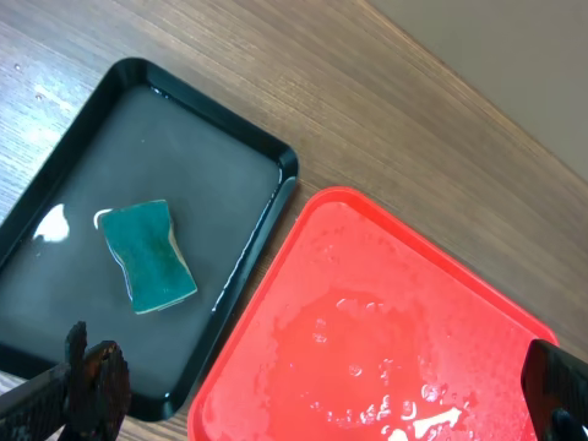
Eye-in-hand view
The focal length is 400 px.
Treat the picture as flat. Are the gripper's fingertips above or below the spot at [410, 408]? above
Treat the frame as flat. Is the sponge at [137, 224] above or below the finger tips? above
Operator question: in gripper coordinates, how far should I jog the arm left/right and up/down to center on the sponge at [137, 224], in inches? left: 6.3 inches and down: 3.1 inches
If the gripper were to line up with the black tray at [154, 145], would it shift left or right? left
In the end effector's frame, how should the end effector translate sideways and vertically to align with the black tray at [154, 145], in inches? left: 6.4 inches and down: 1.1 inches
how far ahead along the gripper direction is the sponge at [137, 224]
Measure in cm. approx. 22.9 centimetres
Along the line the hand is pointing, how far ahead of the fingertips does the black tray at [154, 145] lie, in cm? approx. 29.8 centimetres
